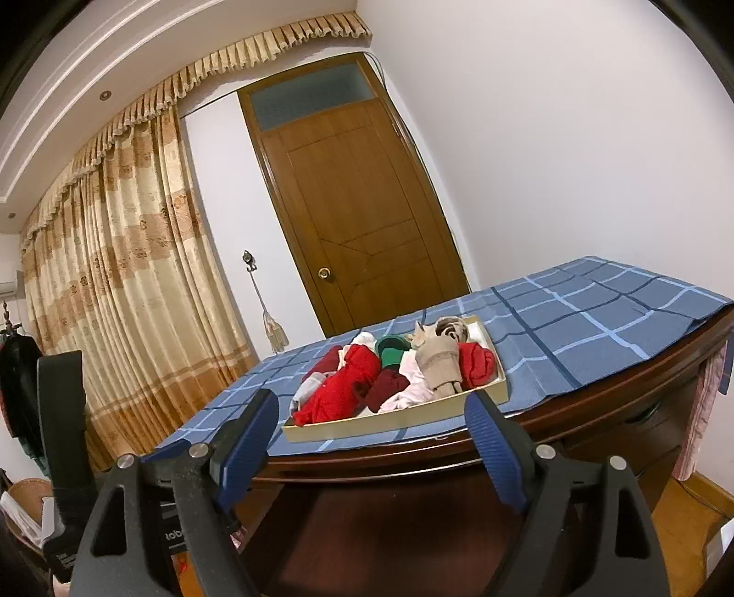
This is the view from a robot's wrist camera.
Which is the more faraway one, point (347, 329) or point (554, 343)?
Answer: point (347, 329)
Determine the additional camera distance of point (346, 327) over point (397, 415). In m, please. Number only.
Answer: 1.29
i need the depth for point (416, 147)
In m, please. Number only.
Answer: 1.48
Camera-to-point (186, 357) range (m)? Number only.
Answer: 1.41
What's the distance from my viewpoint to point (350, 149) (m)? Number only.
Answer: 1.45
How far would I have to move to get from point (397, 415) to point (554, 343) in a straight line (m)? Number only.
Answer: 0.25
